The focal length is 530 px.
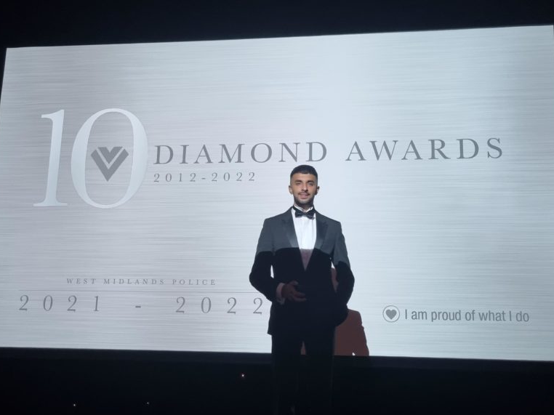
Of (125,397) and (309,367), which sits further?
(125,397)

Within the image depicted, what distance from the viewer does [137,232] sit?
114 inches

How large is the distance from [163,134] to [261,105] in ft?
1.89

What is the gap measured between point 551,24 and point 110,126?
8.29 feet

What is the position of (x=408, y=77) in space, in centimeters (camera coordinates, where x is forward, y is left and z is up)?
(293, -72, 72)

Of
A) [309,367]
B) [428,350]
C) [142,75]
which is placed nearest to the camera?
[309,367]

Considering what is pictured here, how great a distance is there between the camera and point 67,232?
116 inches

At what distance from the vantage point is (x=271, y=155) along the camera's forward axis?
9.54 feet

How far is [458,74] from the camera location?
9.50 ft

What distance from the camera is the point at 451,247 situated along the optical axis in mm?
2702

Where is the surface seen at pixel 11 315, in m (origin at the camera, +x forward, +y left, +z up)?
(2.90, 1.46, -0.59)

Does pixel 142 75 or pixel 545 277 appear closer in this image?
pixel 545 277

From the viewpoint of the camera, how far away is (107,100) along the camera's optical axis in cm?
309

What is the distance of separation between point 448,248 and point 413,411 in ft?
2.88

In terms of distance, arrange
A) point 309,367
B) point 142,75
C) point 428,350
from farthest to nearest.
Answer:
point 142,75
point 428,350
point 309,367

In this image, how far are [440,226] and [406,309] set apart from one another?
0.47 meters

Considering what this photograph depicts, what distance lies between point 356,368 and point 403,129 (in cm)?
131

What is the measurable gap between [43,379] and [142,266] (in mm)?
902

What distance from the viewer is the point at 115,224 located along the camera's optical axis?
2.93 metres

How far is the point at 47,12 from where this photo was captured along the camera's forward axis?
3476 millimetres

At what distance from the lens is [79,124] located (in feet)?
10.1

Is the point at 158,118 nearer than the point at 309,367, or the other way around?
the point at 309,367

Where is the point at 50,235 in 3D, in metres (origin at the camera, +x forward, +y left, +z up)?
(2.96, 1.27, -0.16)
